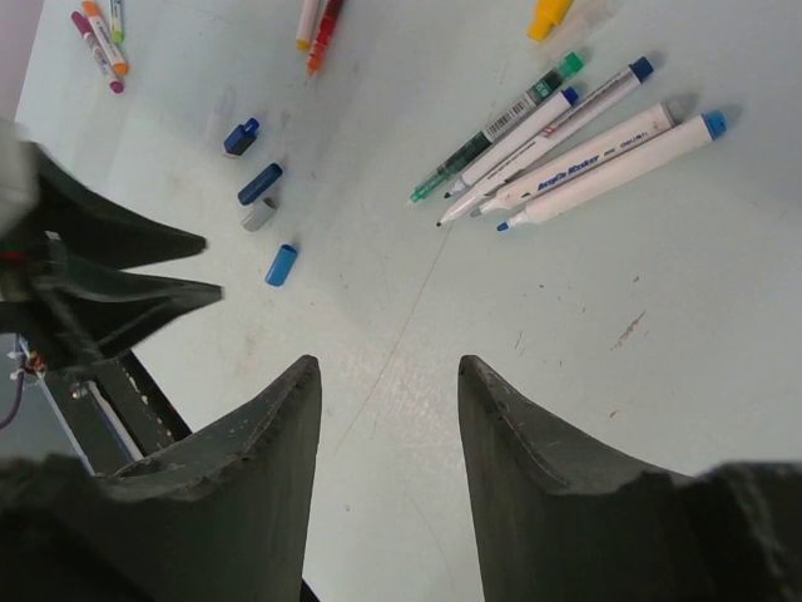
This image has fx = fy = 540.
How far should the end effector advance along its axis to be level with the dark blue cap at [281, 269] in cm? Number only.
18.4

How far away from the fingertips is the grey cap at [262, 210] in cm? Number only.
28.1

How far ahead of the fingertips is the red pen at [313, 59], measured along the gripper's pointing direction in cm? Number only.
28.8

If I wanted my jaws lined up with the red pen at [313, 59], how far would I slide sideways in cm? Number only. Use signs: + is right.
-5.3

teleop check: sideways distance from claw to the dark blue cap at [281, 269] in cm? Number only. Use signs: + is right.
-7.8

